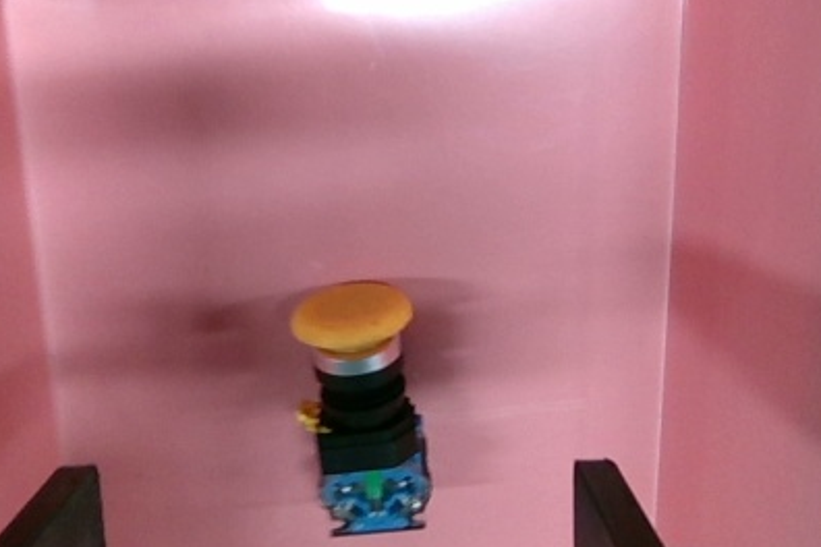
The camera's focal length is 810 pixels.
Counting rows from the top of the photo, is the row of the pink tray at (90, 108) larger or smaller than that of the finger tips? smaller
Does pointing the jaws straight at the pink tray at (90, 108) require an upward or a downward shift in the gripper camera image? up
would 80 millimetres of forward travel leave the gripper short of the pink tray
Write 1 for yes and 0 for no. 1
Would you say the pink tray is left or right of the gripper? left
